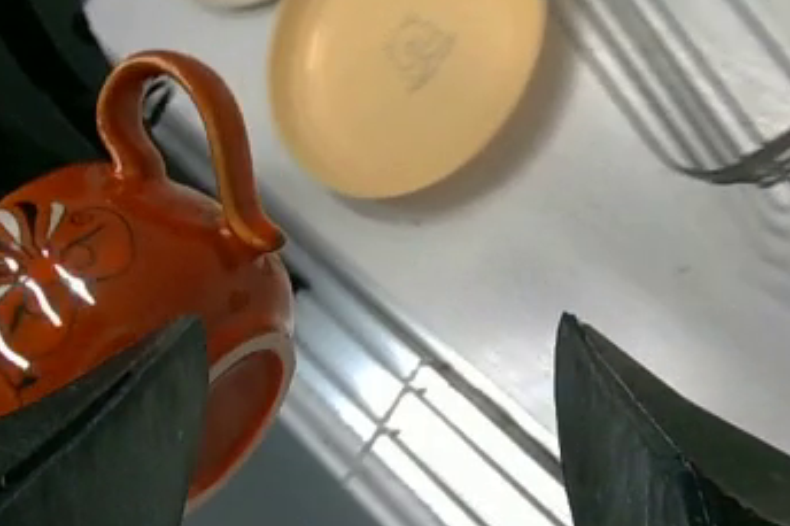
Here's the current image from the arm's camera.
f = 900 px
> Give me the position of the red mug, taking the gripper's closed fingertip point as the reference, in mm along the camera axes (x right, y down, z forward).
[-56, -13, 28]
